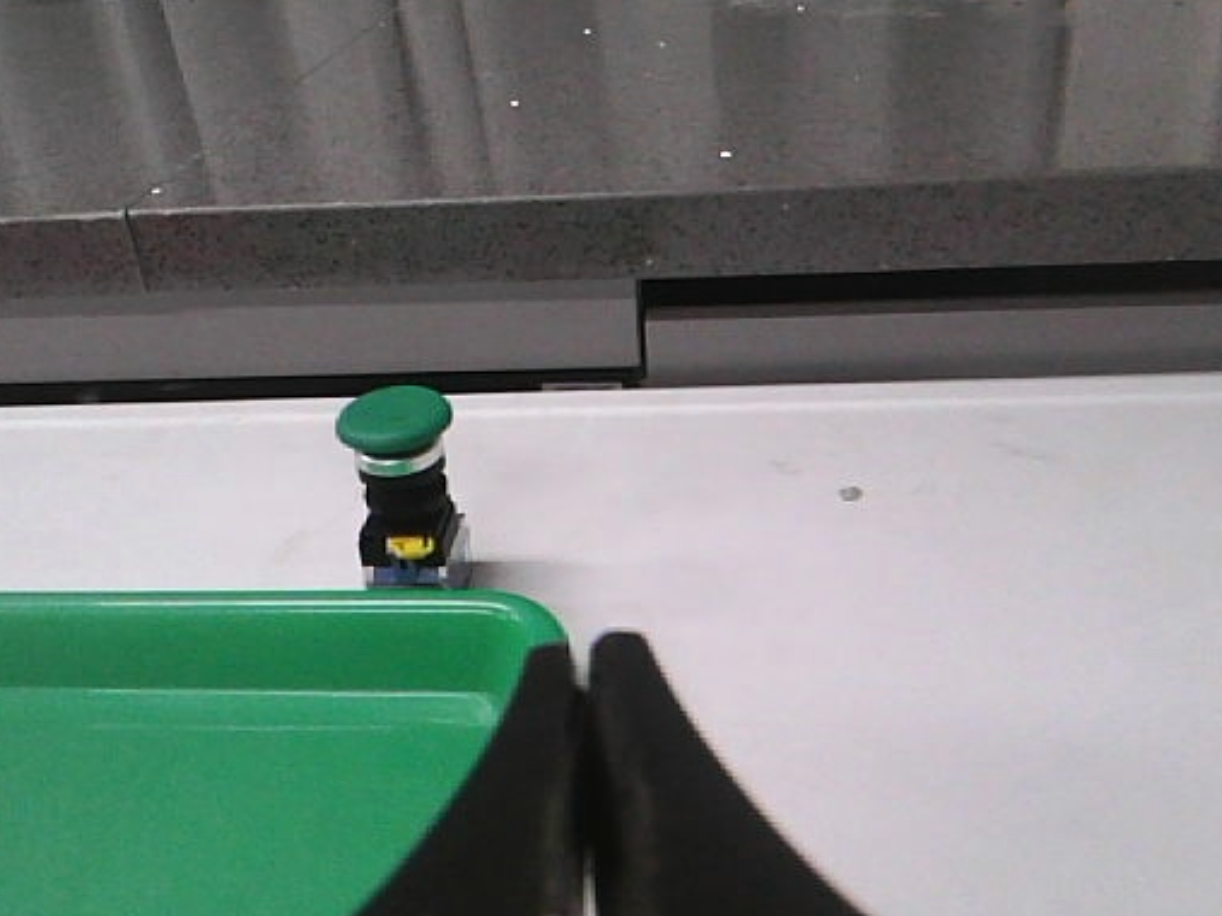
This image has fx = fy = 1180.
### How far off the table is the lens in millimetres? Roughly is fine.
Approximately 259 millimeters

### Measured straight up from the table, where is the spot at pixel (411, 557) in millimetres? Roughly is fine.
Approximately 33 millimeters

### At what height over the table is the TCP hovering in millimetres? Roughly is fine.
Approximately 175 millimeters

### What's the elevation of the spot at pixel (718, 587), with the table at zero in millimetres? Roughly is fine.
Approximately 0 millimeters

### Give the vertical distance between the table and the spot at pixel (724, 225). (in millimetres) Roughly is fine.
Approximately 82 millimeters

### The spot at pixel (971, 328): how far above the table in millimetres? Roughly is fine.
Approximately 23 millimeters

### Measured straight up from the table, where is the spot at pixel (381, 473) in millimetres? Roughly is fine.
Approximately 63 millimeters

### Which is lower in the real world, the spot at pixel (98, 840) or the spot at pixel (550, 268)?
The spot at pixel (98, 840)

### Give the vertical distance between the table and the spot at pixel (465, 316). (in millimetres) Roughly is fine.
Approximately 36 millimeters

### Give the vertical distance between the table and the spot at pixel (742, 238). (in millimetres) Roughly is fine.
Approximately 77 millimeters

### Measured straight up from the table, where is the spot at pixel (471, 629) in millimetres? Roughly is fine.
Approximately 21 millimeters

